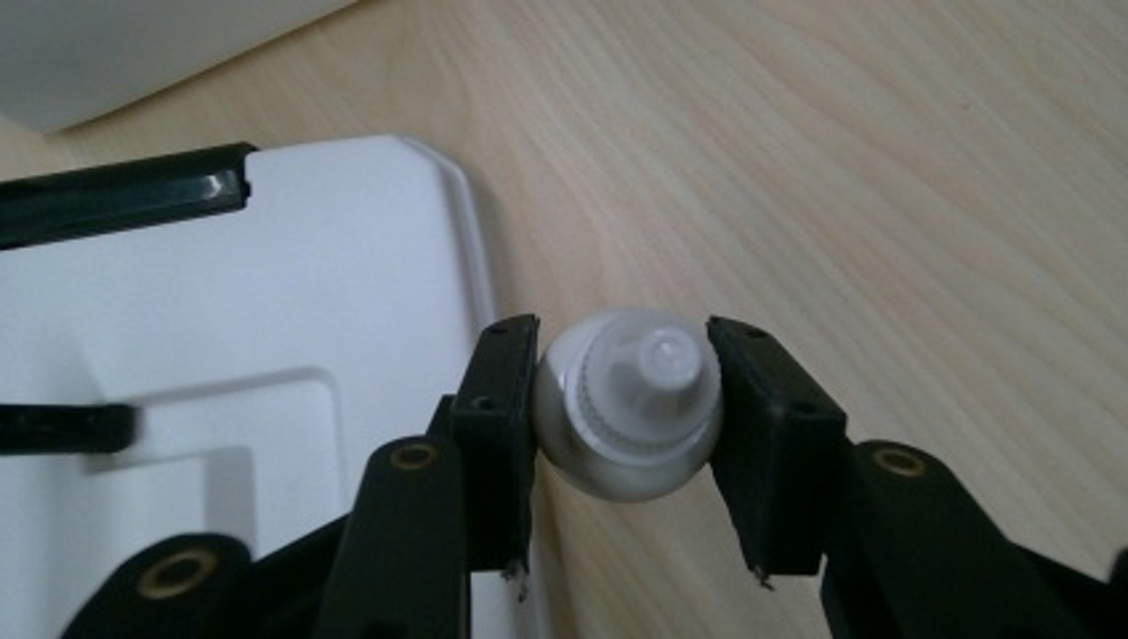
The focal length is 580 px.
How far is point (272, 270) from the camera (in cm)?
14.4
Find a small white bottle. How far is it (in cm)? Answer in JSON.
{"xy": [629, 371], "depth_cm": 7.5}
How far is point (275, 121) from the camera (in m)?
0.186
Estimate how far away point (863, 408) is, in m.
0.162
